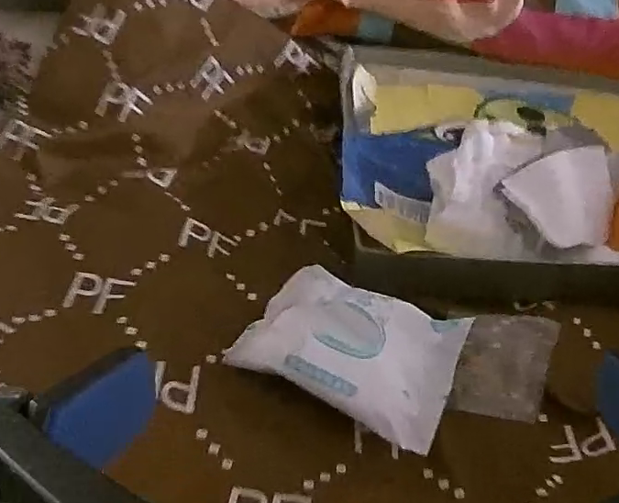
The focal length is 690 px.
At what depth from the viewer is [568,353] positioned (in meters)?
0.36

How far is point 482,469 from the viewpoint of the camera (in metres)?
0.30

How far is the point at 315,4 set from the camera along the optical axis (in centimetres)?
56.6

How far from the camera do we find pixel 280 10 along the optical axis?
0.56 metres

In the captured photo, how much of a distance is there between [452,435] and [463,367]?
40 mm

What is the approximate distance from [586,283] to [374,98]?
265mm

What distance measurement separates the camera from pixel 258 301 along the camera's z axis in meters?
0.38

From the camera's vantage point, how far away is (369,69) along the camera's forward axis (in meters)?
0.58

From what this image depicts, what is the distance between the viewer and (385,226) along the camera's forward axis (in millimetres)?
386

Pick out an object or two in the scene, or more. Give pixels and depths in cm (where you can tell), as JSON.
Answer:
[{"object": "dark shallow tray", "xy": [561, 271], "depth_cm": 38.3}, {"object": "small clear packet", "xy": [506, 363]}, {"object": "brown PF-patterned quilt", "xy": [75, 271], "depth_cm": 37.1}]

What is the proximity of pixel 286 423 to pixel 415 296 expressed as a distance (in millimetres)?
118

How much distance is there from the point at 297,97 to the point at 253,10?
8.9 cm

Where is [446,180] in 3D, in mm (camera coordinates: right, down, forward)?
(88, -45, 428)

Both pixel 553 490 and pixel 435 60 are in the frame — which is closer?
pixel 553 490

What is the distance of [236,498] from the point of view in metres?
0.28

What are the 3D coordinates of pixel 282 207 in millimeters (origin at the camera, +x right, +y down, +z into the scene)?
(-18, -29, 462)

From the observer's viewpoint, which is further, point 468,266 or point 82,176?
point 82,176

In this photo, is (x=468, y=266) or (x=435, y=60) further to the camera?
(x=435, y=60)
